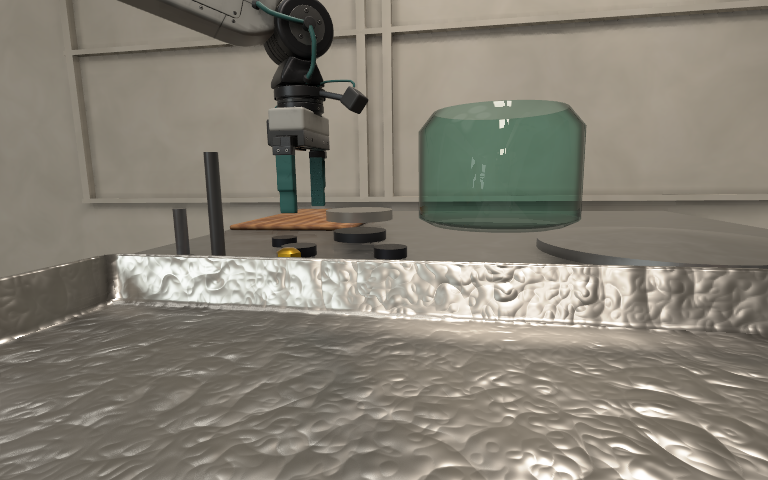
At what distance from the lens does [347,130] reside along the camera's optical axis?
251.8cm

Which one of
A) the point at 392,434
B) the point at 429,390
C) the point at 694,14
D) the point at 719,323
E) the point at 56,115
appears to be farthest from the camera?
the point at 56,115

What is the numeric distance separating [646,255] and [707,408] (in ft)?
1.406

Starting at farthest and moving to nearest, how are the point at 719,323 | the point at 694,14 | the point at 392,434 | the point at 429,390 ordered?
the point at 694,14, the point at 719,323, the point at 429,390, the point at 392,434

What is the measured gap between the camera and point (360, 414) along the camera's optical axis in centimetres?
24.3

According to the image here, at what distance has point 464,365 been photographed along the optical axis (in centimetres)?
30.3

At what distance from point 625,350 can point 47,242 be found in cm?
372.5

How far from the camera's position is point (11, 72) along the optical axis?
9.269ft

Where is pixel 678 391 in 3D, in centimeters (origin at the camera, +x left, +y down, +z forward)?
(-18.6, 9.5, 26.3)

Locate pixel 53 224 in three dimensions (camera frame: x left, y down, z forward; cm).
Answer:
(234.5, -11.0, 295.8)

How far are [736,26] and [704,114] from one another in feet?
1.447

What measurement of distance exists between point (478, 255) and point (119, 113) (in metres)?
2.897

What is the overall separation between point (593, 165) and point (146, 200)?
9.106 feet

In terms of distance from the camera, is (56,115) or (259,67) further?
(56,115)

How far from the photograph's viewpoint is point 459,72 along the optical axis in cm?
236.4

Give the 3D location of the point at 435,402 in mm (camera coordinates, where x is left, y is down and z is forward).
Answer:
(-31, 99, 254)

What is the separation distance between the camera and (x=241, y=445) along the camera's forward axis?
216mm

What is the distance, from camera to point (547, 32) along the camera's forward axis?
2.260m

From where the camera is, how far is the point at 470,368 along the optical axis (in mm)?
298

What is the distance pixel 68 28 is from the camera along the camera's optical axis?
2.655 meters

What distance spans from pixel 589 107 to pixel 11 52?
3.705 m

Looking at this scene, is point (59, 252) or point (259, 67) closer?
point (259, 67)

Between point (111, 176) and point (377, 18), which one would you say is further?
point (111, 176)
